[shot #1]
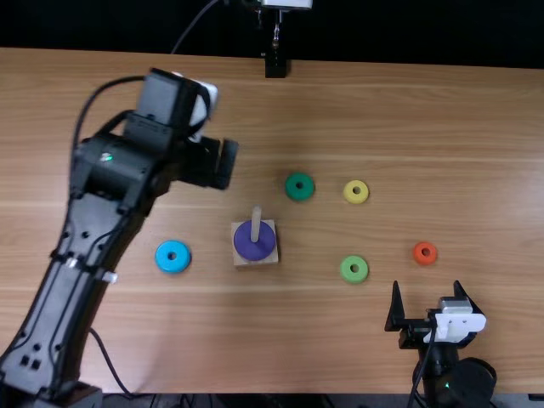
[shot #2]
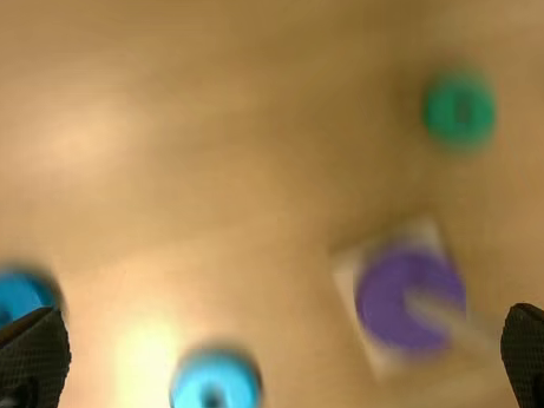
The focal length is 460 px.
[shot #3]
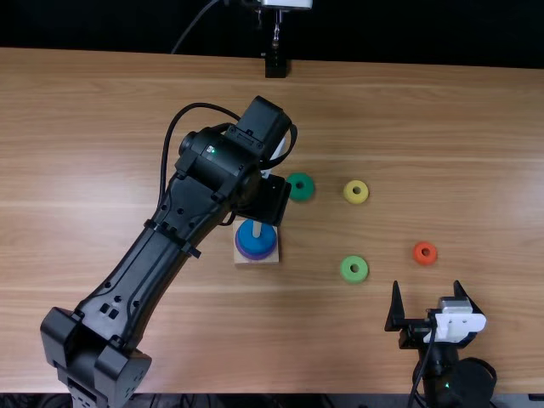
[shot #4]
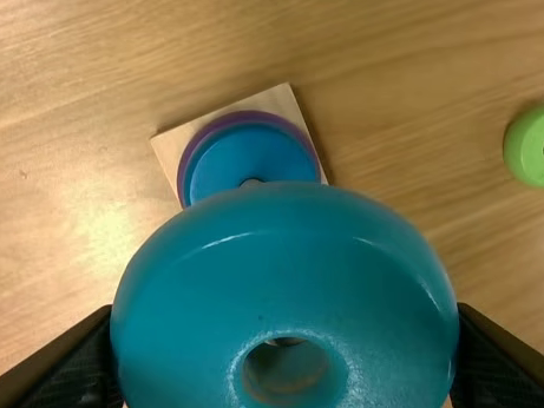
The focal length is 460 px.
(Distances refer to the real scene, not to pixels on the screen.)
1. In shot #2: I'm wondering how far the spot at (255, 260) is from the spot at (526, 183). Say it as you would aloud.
Twenty-two centimetres.
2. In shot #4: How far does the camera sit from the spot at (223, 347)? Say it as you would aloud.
Eight centimetres.
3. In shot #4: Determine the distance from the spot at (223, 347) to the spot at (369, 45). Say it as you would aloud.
Twenty-four centimetres.
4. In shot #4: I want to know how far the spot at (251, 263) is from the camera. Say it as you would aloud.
Seven centimetres.
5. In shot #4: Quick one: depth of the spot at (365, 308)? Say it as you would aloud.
Seven centimetres.
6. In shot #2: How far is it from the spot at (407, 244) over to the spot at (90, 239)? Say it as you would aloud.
Twenty-three centimetres.
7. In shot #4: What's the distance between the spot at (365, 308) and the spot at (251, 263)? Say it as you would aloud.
Two centimetres.
